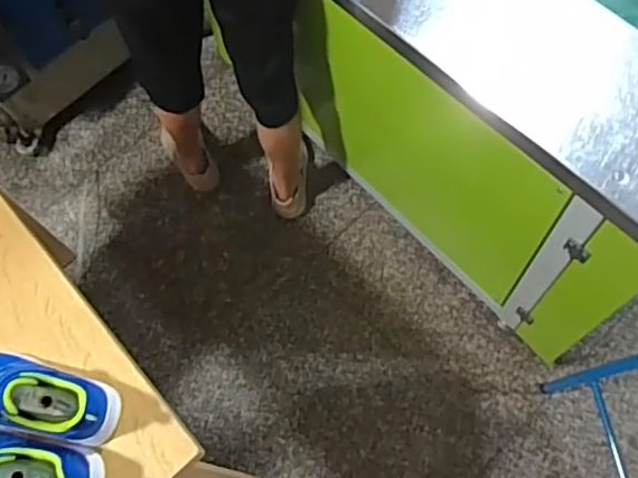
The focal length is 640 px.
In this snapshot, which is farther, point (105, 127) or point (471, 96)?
point (105, 127)

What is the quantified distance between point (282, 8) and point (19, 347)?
2.175 ft

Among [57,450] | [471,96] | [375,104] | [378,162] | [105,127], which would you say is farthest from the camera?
[105,127]

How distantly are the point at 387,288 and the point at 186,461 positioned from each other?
2.999 ft

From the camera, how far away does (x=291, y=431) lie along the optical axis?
1422 mm

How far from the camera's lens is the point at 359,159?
1.490m

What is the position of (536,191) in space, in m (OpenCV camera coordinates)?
(0.430, -0.093, 1.257)

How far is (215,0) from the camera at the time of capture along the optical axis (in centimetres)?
104.1

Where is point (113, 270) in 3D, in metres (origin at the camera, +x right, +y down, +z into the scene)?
(-0.515, 0.079, 1.593)

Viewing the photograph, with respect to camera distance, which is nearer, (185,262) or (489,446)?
(489,446)

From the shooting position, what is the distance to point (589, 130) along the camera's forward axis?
85.6 cm

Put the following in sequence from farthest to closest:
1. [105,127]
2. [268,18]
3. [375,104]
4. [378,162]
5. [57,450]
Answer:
[105,127] → [378,162] → [375,104] → [268,18] → [57,450]

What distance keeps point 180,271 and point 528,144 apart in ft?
3.175

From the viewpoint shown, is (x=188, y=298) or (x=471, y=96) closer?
(x=471, y=96)

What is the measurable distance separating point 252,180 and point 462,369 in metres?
0.719

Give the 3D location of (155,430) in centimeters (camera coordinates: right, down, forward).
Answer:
(-17.9, 20.9, 69.5)

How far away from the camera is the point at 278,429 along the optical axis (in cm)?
142.2

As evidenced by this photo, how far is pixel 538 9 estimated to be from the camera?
0.954m

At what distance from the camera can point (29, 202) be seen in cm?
171.8

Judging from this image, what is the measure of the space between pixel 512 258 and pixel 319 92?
57.9 centimetres

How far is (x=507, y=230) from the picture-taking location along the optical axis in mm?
1352

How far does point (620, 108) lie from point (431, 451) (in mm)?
844

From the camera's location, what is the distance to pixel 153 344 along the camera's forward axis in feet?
5.028
